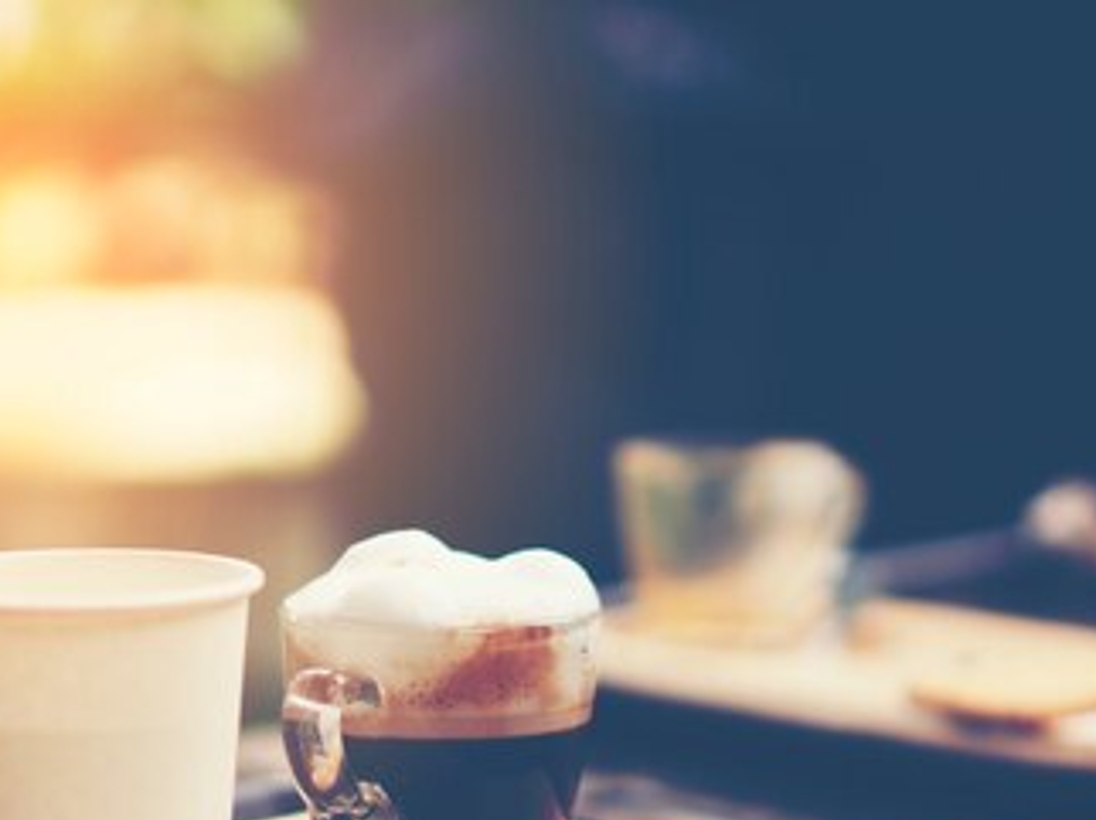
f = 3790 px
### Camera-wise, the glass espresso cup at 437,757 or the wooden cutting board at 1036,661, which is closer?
glass espresso cup

